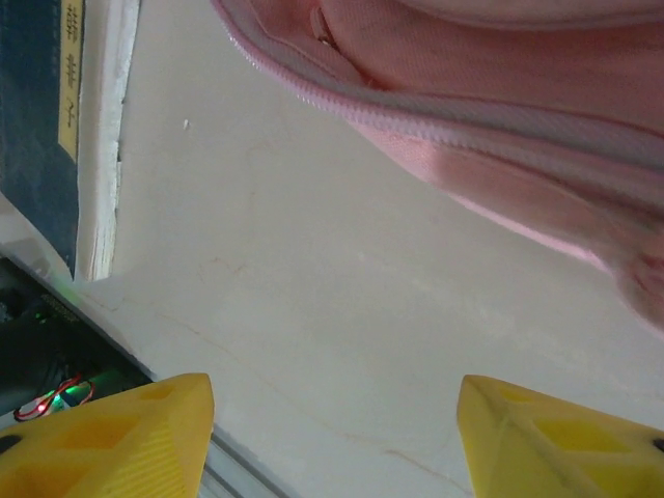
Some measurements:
the spot at pixel 483,457 vs the spot at pixel 349,190 nearer: the spot at pixel 483,457
the spot at pixel 276,399 camera distance: 21 cm
camera depth of the spot at pixel 100,257: 25 cm
the spot at pixel 417,460 depth from viewpoint: 17 cm
lens-to-spot at pixel 36,101 distance: 24 cm
viewer distance to the spot at pixel 501,437: 7 cm
